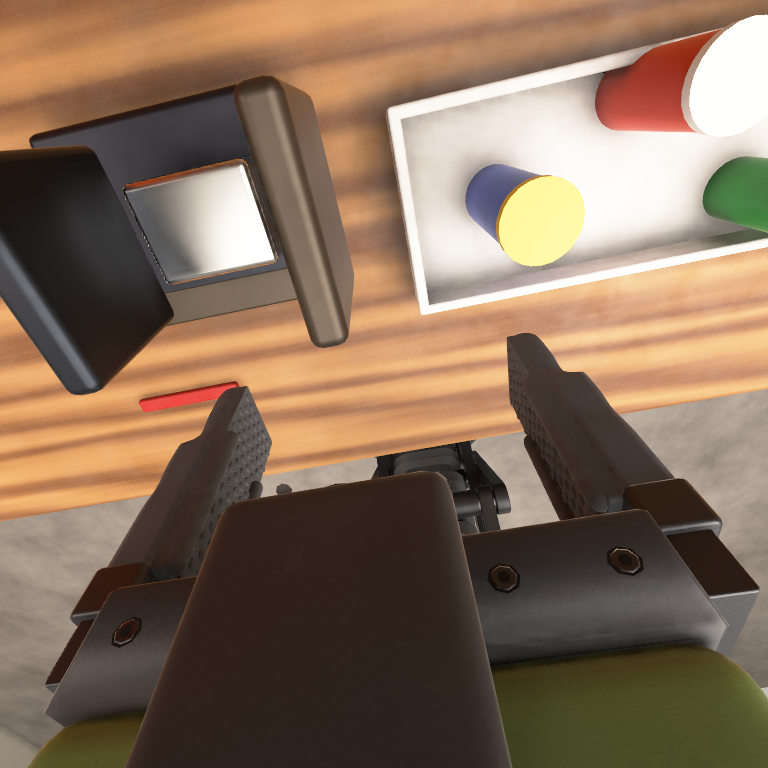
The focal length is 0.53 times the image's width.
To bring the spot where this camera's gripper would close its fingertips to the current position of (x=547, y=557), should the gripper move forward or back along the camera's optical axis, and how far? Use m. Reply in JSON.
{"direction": "back", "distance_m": 0.093}

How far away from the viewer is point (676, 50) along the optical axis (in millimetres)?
281

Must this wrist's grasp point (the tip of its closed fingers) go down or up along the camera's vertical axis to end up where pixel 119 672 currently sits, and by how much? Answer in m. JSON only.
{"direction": "down", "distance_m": 0.040}

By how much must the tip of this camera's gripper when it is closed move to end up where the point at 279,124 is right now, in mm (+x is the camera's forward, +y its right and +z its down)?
(39, -48, -125)

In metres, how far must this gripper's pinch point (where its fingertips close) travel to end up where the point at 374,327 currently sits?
0.345

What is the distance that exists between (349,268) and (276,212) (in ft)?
0.376

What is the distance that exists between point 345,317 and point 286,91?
0.116 m

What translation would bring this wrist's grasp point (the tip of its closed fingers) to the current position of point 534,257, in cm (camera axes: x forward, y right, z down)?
(15.0, 11.1, -9.6)

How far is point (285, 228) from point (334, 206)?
0.098 meters

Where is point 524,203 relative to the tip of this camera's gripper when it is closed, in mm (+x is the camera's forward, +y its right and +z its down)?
(131, 97, -127)

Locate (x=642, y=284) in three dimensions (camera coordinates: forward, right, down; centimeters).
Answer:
(47.8, 29.3, -11.3)

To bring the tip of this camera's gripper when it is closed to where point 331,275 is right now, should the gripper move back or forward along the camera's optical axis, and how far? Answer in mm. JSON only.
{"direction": "forward", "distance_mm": 81}

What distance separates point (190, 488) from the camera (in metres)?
0.112

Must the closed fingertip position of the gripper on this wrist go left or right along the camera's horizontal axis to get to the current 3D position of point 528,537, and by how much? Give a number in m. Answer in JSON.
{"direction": "right", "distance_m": 0.024}

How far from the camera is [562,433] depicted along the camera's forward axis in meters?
0.102

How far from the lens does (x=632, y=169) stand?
1.312 feet

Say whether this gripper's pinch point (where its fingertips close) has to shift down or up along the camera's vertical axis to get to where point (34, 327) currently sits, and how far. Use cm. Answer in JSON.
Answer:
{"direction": "up", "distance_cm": 3.6}

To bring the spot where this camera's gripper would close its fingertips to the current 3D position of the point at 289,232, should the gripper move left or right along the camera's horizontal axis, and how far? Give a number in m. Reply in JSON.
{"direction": "left", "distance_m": 0.049}

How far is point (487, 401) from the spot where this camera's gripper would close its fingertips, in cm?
42.1

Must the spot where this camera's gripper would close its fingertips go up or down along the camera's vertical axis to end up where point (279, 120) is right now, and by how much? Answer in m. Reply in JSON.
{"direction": "up", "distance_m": 0.126}
